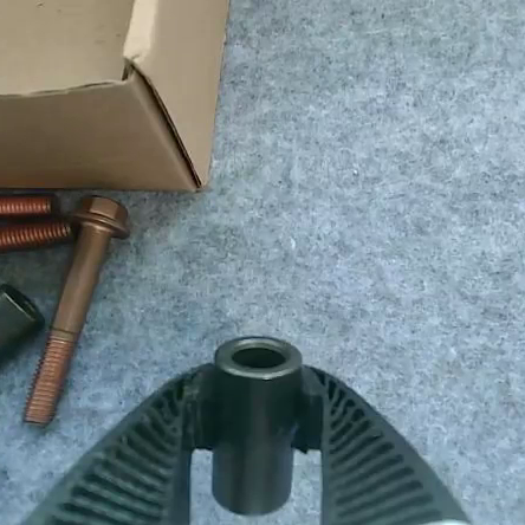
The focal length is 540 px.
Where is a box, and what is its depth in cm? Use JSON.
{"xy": [58, 94], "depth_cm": 13.1}
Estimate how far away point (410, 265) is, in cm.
17.5
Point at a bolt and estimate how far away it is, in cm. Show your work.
Location: (103, 218)
Endpoints: (52, 419), (107, 198)
Size in pixels = sqrt((107 - 52)^2 + (419 - 198)^2) = 228 px
Physical size ≈ 7.1 cm
Depth = focal length * physical size / size in pixels = 540 * 7.1 / 228 = 16.8 cm
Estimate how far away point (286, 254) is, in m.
0.178
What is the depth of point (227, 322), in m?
0.172
